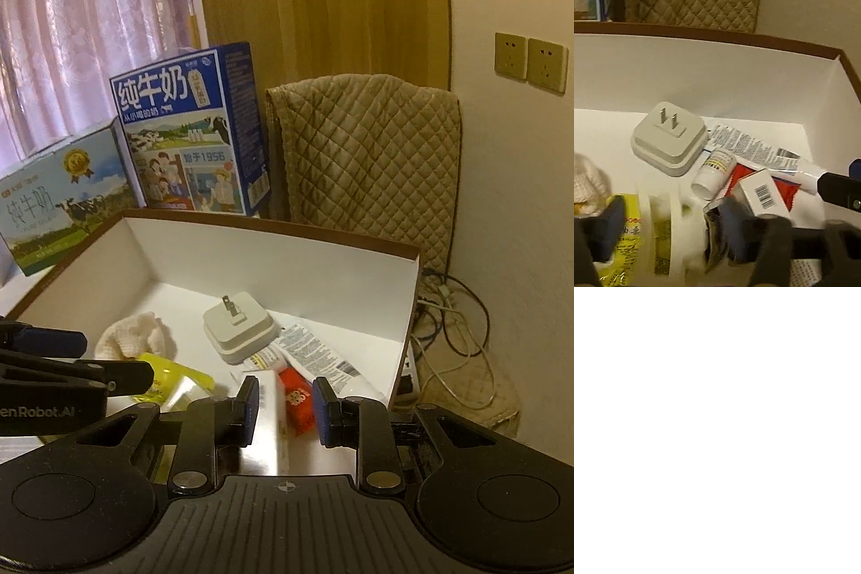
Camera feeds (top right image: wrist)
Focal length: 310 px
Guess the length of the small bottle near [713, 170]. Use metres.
0.053 metres.

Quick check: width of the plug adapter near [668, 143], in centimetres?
6.7 centimetres.

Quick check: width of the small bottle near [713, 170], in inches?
1.1 inches.

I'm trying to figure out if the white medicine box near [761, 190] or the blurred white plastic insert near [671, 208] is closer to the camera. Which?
The white medicine box.

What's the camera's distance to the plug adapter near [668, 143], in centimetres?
29.4 centimetres.

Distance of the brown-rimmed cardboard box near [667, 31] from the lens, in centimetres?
27.1 centimetres.

